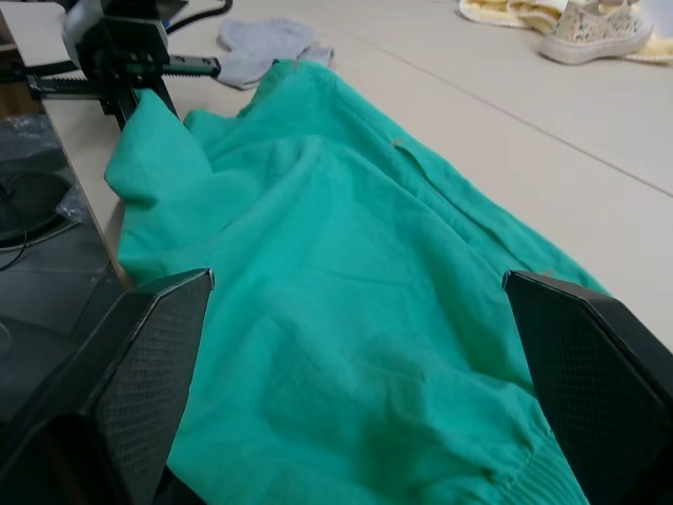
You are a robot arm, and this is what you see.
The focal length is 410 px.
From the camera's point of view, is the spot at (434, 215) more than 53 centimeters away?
No.
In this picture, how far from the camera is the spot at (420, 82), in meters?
0.467 meters.
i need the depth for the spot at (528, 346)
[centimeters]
9.1 centimeters.
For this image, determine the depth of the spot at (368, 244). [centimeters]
24.3 centimeters.
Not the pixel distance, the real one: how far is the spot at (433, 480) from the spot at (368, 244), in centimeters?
13.1 centimeters.
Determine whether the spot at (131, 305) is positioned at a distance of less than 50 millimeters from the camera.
No.
